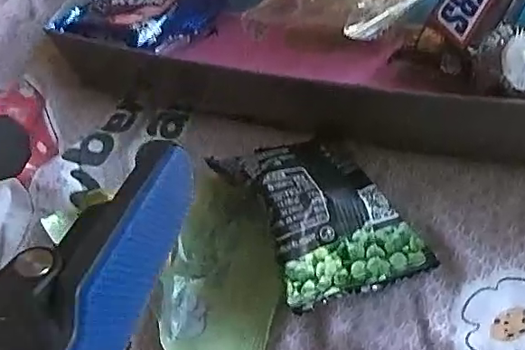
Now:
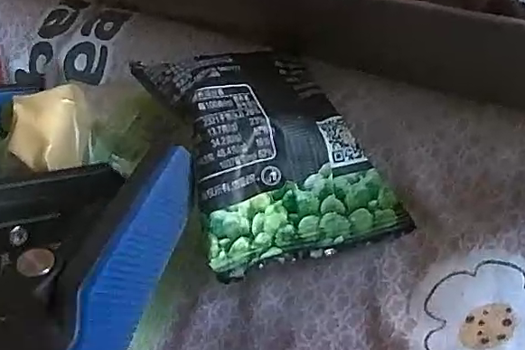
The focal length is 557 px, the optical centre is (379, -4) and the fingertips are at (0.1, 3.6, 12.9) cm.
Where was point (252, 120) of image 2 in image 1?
[309, 193]
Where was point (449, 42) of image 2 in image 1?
[460, 120]
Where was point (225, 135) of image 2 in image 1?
[290, 206]
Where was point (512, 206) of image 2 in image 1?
[519, 236]
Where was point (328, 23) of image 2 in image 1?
[360, 113]
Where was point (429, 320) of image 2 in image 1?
[466, 325]
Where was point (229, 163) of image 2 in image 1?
[295, 226]
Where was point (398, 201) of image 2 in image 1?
[426, 244]
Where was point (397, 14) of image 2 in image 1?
[414, 102]
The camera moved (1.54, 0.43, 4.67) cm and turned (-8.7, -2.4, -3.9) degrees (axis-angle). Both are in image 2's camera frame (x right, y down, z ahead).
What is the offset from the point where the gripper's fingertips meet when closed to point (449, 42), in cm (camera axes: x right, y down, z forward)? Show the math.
In image 1: (460, 120)
Lens distortion: too large to triangulate
Depth by eye ≈ 12.9 cm
Right of the camera = (x - centre x) · depth / focal length = (449 - 379) · 12.9 / 557 = 1.6 cm
Down from the camera = (y - centre y) · depth / focal length = (42 - (-4)) · 12.9 / 557 = 1.1 cm
From the fingertips = (right, down, depth) - fingertips = (1.6, 1.1, 12.9) - (0.1, 3.6, 12.9) = (1.5, -2.5, 0.0) cm
Would closing now pinch that exact spot? no
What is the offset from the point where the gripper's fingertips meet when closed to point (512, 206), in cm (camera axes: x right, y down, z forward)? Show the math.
In image 1: (519, 236)
Lens distortion: too large to triangulate
Depth by eye ≈ 12.7 cm
Right of the camera ≈ 3.3 cm
Down from the camera ≈ 5.2 cm
From the fingertips = (right, down, depth) - fingertips = (3.3, 5.2, 12.7) - (0.1, 3.6, 12.9) = (3.2, 1.6, -0.2) cm
Would closing now pinch that exact spot? maybe
